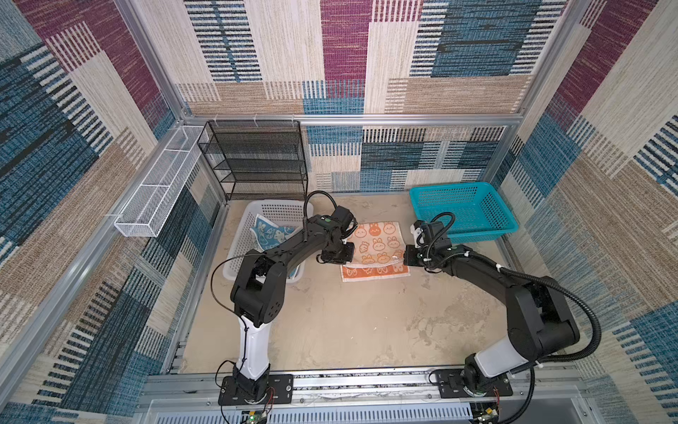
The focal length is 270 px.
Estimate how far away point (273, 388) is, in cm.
74.1
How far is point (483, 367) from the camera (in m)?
0.64
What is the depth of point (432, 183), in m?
1.24
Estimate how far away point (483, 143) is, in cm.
107.9
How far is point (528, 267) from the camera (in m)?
0.96
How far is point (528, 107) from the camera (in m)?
0.92
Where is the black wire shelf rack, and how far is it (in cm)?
(254, 159), 112.3 cm
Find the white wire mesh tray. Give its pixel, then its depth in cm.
(182, 149), 90.4 cm
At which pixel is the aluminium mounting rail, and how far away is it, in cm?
(331, 398), 73.7 cm
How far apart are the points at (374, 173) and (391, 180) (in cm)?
9.3
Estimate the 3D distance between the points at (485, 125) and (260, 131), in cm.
85.0
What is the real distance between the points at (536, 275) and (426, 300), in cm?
39.3
